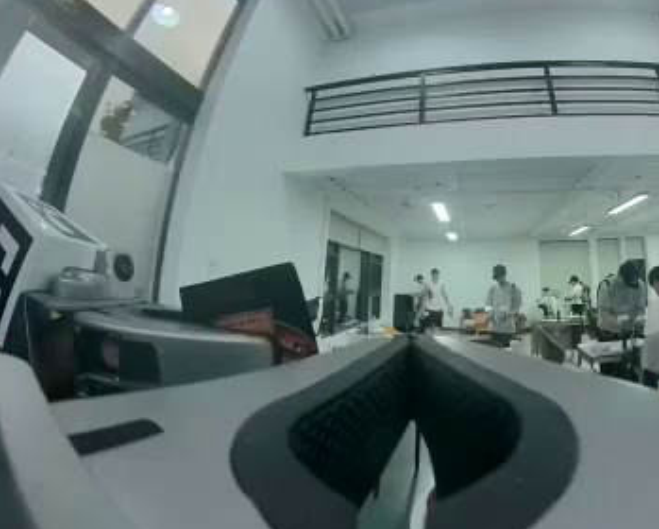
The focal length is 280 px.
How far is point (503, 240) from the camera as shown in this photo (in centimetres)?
641.6

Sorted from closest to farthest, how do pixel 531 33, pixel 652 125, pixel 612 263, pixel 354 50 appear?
pixel 652 125
pixel 531 33
pixel 354 50
pixel 612 263

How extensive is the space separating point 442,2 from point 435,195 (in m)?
3.307

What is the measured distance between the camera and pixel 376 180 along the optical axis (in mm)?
4394

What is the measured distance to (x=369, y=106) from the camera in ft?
11.418

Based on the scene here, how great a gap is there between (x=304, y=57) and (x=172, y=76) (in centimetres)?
215.9

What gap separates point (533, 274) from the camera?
6072 millimetres

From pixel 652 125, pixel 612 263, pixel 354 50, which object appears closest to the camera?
pixel 652 125

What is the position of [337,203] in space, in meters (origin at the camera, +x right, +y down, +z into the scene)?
(0.114, -1.091, 5.127)

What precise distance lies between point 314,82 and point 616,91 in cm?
451.3

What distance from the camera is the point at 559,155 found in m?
2.187

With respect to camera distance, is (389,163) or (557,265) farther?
(557,265)

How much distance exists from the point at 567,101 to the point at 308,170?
11.386 ft

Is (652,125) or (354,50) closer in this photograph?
(652,125)

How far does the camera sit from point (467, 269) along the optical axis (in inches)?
267.48

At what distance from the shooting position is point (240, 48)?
9.280ft

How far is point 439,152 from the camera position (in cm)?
281.5

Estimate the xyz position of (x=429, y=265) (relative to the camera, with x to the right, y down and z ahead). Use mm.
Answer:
(2580, 90, 7228)

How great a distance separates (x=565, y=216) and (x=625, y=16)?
13.662 ft

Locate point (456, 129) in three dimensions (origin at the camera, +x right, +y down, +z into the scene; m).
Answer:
(1.385, -1.499, 2.728)

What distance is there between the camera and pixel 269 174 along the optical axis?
3.593 m

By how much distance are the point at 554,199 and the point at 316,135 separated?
422.0cm

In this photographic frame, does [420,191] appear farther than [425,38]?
Yes
